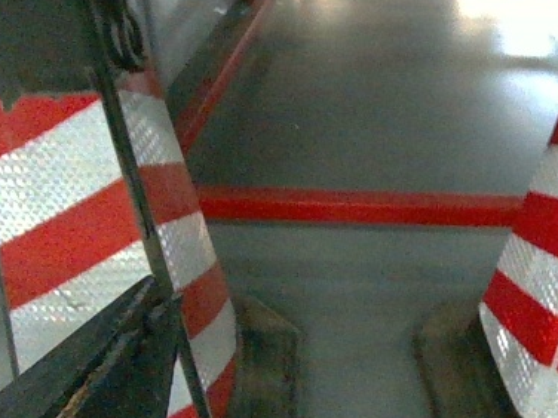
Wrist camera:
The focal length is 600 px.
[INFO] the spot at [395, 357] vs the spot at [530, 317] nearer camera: the spot at [530, 317]
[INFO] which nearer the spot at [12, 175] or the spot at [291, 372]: the spot at [12, 175]
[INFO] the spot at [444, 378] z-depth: 808 millimetres
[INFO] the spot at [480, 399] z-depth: 767 millimetres
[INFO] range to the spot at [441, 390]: 796 millimetres
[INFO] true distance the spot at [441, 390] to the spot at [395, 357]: 96 millimetres
